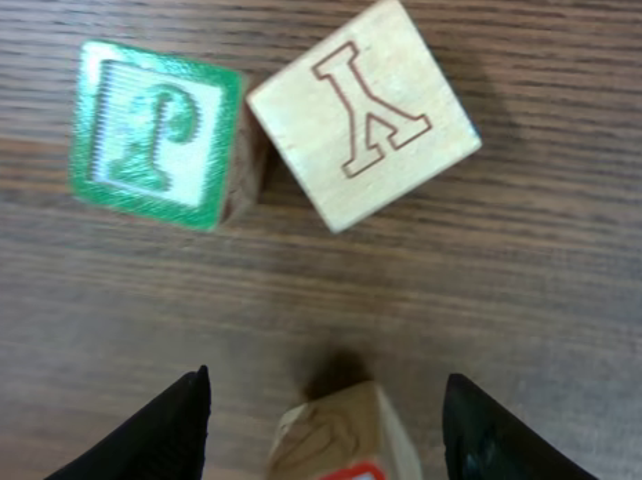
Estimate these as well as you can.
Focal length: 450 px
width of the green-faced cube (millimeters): 37
